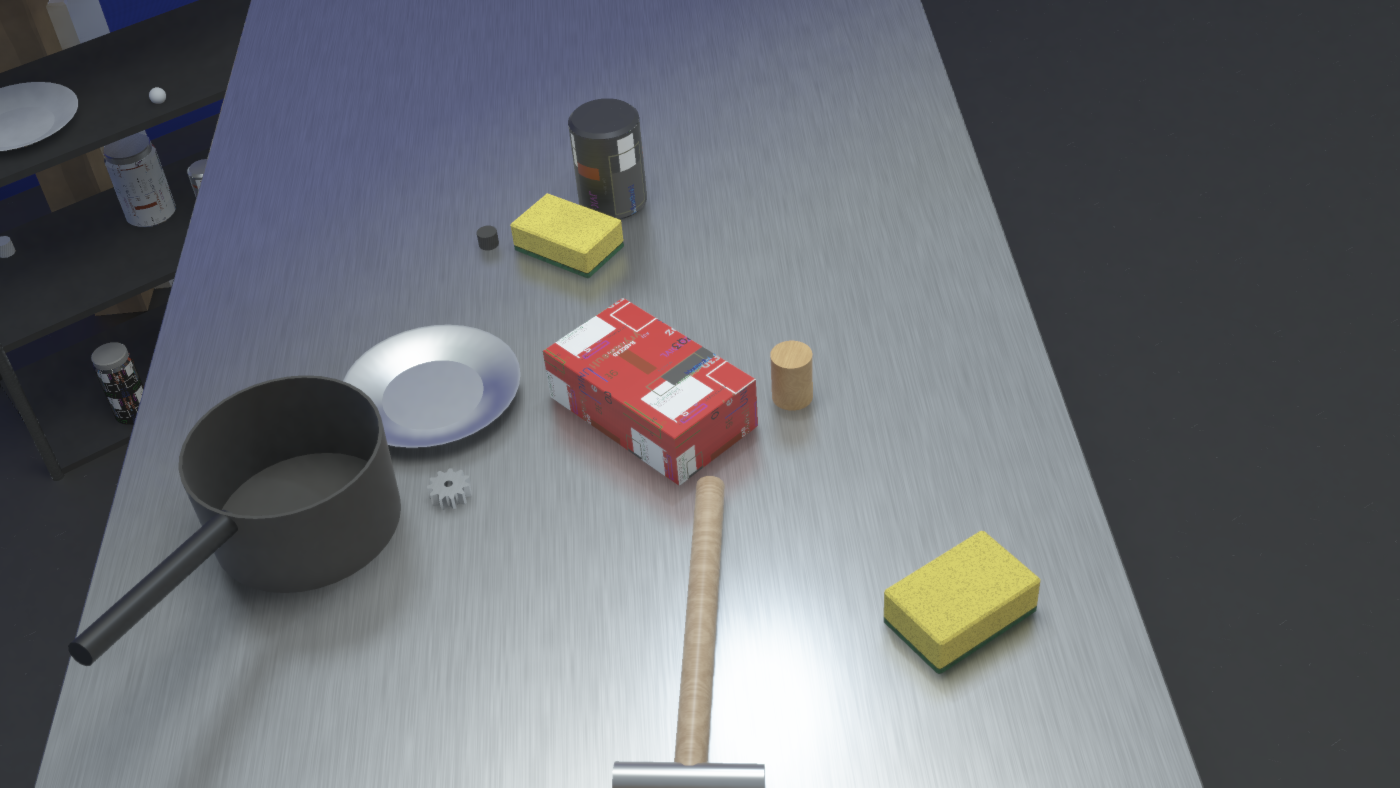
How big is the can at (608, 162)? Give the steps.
True size ~ 12.3 cm
Edge pixels: (601, 99), (615, 217)
Size in the image = sqrt((615 - 601)**2 + (217 - 99)**2) = 119 px
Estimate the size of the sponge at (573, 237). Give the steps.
True size ~ 10.7 cm
Edge pixels: (520, 217), (615, 253)
Size in the image = sqrt((615 - 520)**2 + (253 - 217)**2) = 102 px
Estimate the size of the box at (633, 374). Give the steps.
True size ~ 18.5 cm
Edge pixels: (571, 332), (733, 443)
Size in the image = sqrt((733 - 571)**2 + (443 - 332)**2) = 196 px
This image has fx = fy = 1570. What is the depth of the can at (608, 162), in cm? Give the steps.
Distance = focal length * true size / size in the image = 1570 * 12.3 / 119 = 162.3 cm
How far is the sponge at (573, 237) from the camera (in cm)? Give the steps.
Distance = focal length * true size / size in the image = 1570 * 10.7 / 102 = 164.7 cm
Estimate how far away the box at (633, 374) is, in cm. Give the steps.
Distance = focal length * true size / size in the image = 1570 * 18.5 / 196 = 148.2 cm
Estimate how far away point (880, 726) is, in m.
1.18
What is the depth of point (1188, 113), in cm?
337.5
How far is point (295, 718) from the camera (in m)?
1.22
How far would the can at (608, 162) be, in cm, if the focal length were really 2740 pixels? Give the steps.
Distance = focal length * true size / size in the image = 2740 * 12.3 / 119 = 283.2 cm
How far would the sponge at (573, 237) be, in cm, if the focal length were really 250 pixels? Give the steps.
Distance = focal length * true size / size in the image = 250 * 10.7 / 102 = 26.2 cm
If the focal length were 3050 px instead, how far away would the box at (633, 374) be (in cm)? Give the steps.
Distance = focal length * true size / size in the image = 3050 * 18.5 / 196 = 287.9 cm
